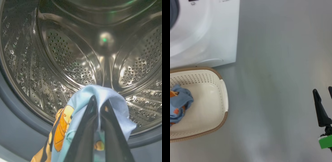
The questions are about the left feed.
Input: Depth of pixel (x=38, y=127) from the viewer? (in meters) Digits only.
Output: 0.209
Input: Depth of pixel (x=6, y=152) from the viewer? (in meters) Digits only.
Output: 0.150
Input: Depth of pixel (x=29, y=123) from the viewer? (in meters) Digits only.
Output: 0.206
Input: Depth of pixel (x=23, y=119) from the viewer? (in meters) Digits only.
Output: 0.202
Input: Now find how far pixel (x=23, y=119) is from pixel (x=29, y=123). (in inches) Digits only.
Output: 0.5
